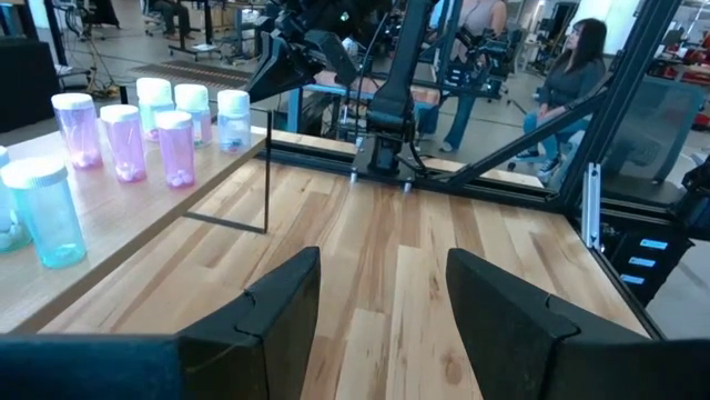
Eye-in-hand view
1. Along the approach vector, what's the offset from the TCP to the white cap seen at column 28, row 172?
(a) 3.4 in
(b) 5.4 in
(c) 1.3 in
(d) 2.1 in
(a)
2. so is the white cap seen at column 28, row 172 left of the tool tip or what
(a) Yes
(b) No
(a)
